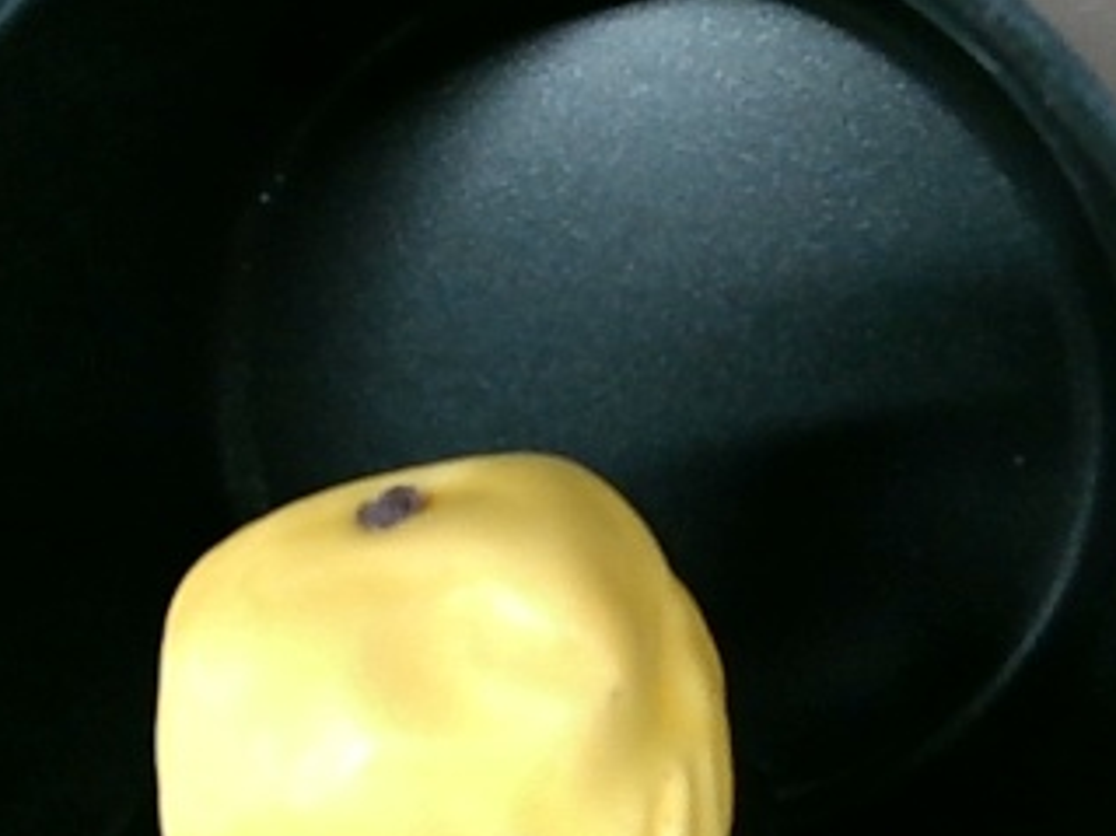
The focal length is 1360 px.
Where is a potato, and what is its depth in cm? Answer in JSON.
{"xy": [439, 820], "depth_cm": 11.6}
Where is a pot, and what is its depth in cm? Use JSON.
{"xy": [585, 278], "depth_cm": 22.7}
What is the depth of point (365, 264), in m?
0.24
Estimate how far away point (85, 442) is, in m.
0.21
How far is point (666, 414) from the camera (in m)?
0.23
